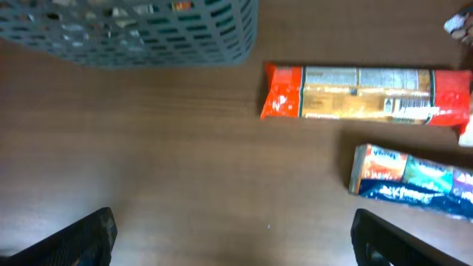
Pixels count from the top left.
[request] Measure how far the multicoloured tissue pack @ (401, 178) is from the gripper's fingertips. No need to be exact.
[reply] 31 cm.
